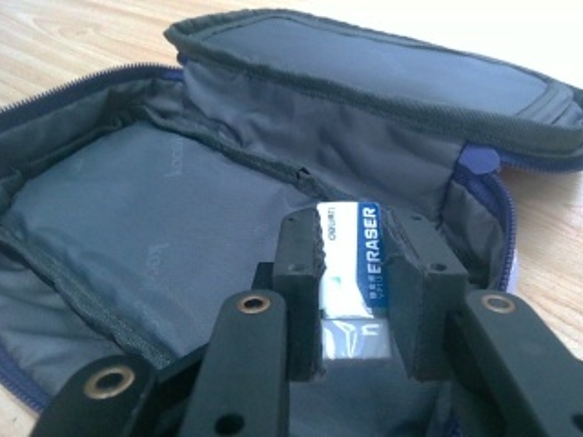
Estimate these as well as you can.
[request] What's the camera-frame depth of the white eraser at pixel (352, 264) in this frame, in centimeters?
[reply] 9.6
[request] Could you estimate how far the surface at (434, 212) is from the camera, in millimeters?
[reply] 149
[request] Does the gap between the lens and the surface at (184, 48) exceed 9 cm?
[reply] yes
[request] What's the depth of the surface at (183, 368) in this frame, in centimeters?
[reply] 6.6
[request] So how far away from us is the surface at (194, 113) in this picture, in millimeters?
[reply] 213
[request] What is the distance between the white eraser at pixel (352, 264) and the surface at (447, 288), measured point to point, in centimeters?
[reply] 2.9
